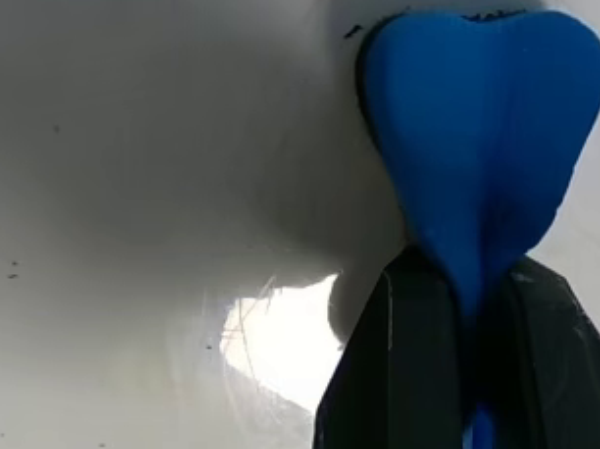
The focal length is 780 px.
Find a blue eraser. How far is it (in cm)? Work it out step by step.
Position in the image: (483, 124)
Endpoints: (481, 19), (486, 293)
Size in pixels = √((486 − 481)² + (293 − 19)²) = 274 px
Real size ≈ 3.9 cm
Depth = focal length × real size ÷ size in pixels = 780 × 3.9 ÷ 274 = 11.1 cm
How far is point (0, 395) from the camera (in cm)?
11.8
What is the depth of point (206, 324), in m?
0.125
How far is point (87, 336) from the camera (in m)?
0.119
